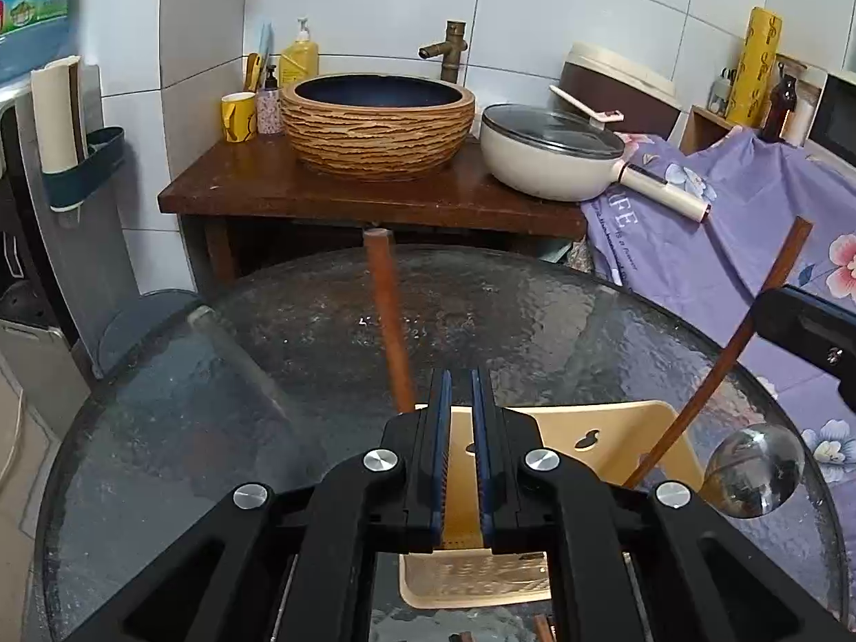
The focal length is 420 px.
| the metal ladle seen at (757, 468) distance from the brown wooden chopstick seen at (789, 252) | 10.0 cm |
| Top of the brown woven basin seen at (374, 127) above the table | 14.8 cm |
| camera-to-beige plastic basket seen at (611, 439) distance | 21.1 cm |
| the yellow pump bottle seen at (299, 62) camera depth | 86.7 cm |
